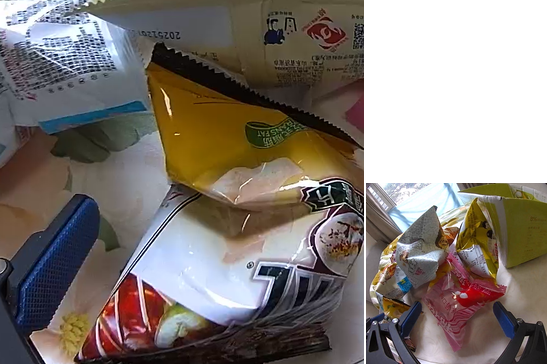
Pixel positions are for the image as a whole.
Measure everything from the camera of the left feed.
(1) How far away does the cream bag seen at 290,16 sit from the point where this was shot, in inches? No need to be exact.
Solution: 3 in
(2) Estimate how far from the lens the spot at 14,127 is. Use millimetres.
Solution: 117 mm
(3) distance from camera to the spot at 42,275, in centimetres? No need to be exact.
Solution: 8 cm
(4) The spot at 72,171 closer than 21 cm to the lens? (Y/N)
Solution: Y
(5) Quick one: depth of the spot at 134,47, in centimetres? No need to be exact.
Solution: 10 cm
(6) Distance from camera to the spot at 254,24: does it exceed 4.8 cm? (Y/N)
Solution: Y
